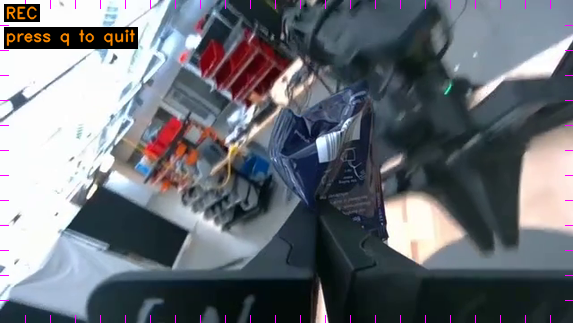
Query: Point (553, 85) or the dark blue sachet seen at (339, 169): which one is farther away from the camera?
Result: point (553, 85)
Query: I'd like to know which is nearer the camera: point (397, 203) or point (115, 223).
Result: point (397, 203)
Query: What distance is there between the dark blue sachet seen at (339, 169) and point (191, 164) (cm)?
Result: 298cm
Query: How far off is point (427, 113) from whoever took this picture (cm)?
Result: 25cm
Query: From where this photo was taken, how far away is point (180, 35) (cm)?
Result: 476cm
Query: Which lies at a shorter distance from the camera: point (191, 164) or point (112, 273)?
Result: point (191, 164)
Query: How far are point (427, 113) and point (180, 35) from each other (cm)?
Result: 532cm
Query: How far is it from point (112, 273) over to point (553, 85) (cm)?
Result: 499cm
